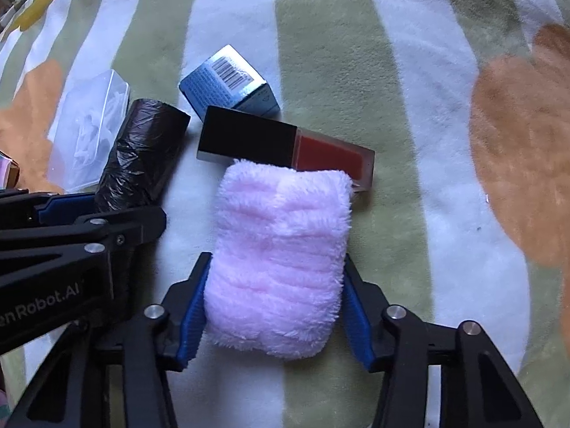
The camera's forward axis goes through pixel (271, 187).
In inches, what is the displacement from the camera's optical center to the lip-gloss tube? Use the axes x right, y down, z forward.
(0.2, -0.7, 4.5)
